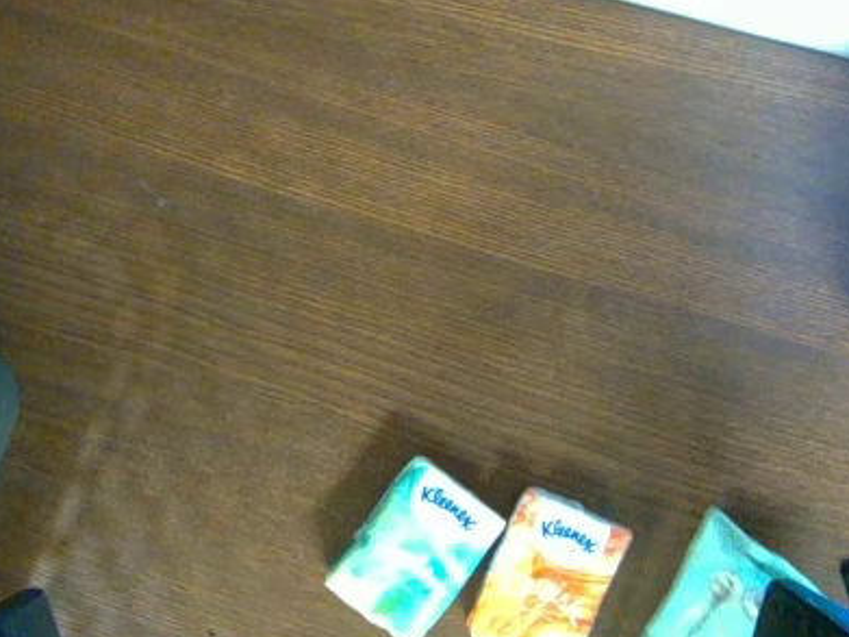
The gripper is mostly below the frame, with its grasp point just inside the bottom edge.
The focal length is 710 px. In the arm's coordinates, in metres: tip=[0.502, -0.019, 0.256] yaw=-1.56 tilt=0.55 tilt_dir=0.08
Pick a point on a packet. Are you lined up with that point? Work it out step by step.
Packet: pixel (426, 535)
Spot straight below the gripper: (431, 496)
Gap right in the image ≈ -0.002 m
Gap up in the image ≈ -0.018 m
Image right, in the arm's axes = (cos(yaw), sin(yaw)) = (cos(-1.56), sin(-1.56)) = (0.011, -1.000)
Image up, in the arm's axes = (-sin(yaw), cos(yaw)) = (1.000, 0.011)
Move = gap right × image right + gap up × image up = -0.002 × (0.011, -1.000) + (-0.018) × (1.000, 0.011) = (-0.018, 0.002) m
New position = tip + move = (0.502, -0.019) + (-0.018, 0.002) = (0.484, -0.017) m
Length of the move = √((-0.018)² + 0.002²) = 0.018 m
Lined up (within 0.02 m)? 0.018 < 0.02, so yes
